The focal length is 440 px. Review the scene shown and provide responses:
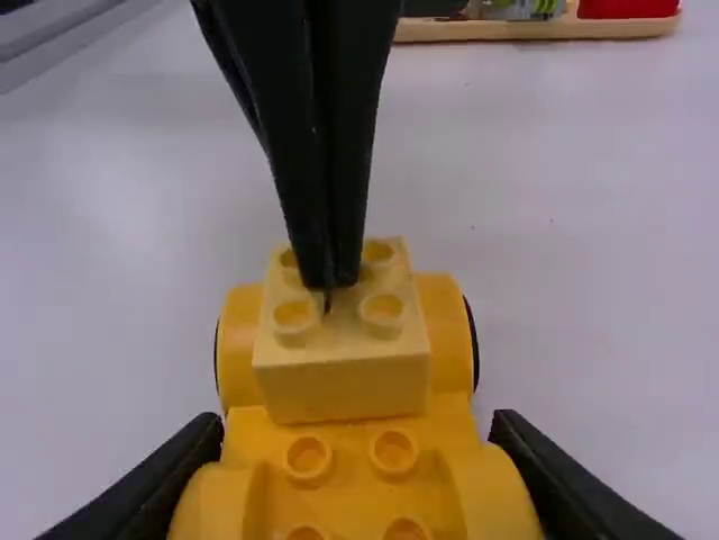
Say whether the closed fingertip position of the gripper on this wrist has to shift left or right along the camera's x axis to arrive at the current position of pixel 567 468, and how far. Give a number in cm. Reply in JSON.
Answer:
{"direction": "right", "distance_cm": 3.1}

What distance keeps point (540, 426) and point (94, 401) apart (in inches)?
4.65

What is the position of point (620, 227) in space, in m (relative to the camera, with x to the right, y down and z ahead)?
(0.098, -0.018, 0.165)

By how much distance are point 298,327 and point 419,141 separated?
16.5 centimetres

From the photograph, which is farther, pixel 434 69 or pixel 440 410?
pixel 434 69

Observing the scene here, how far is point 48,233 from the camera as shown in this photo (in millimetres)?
180

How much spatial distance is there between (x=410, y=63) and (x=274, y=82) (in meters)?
0.28

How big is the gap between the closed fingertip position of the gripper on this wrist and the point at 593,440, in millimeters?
57

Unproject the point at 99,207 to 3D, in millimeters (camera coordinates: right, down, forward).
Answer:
(-115, -30, 193)

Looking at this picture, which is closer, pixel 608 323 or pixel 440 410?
pixel 440 410

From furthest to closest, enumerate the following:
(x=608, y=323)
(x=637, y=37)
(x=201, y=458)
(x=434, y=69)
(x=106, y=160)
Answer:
(x=637, y=37)
(x=434, y=69)
(x=106, y=160)
(x=608, y=323)
(x=201, y=458)

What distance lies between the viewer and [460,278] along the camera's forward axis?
0.15m

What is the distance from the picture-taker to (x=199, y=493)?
2.76 inches

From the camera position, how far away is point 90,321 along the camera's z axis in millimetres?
142

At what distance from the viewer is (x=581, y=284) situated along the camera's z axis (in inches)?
5.67

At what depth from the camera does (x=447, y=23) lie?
34.2cm

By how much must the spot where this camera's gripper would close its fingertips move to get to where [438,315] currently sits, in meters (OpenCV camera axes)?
(0.017, -0.026, 0.005)

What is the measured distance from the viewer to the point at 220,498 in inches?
2.68

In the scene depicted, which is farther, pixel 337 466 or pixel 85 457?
pixel 85 457

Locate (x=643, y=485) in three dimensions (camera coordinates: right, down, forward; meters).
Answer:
(0.063, 0.047, 0.097)

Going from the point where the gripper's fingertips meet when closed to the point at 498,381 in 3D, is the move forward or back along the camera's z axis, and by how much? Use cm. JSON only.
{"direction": "forward", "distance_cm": 2.3}

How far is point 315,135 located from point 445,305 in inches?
2.00

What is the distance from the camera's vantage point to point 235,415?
0.303 feet

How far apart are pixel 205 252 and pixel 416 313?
4.13 inches

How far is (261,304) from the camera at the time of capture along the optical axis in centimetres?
10.1

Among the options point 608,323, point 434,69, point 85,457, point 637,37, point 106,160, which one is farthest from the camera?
point 637,37

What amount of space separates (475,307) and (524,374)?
2.7cm
